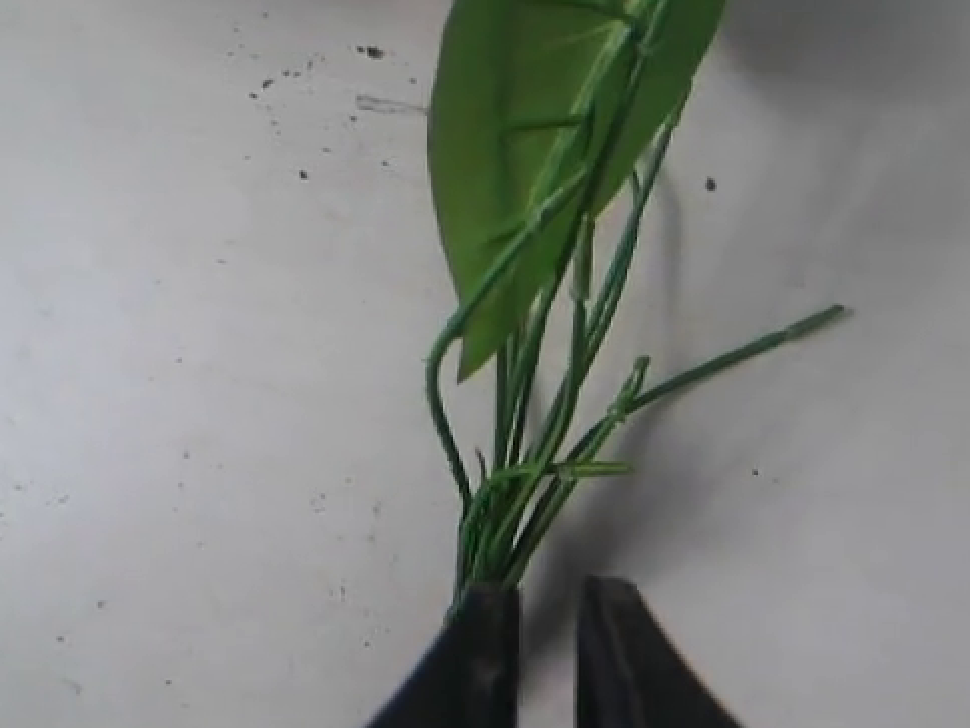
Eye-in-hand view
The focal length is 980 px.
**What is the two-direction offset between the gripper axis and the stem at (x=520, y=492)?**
0.7 cm left; 4.8 cm down

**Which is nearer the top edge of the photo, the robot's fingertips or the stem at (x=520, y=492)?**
the stem at (x=520, y=492)

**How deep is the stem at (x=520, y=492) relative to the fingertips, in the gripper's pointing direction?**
13.9 cm

